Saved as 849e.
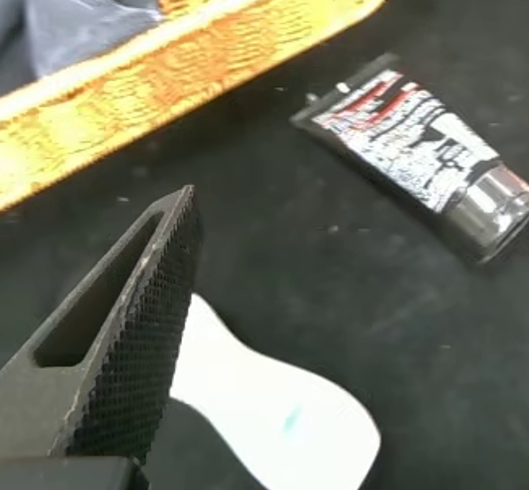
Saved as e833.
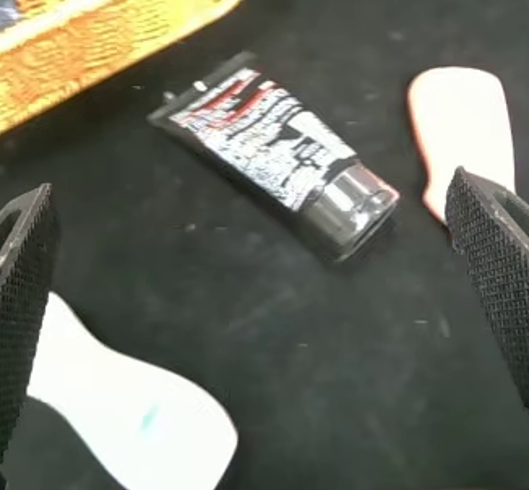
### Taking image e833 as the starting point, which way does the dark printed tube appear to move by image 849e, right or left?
right

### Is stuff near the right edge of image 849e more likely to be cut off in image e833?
no

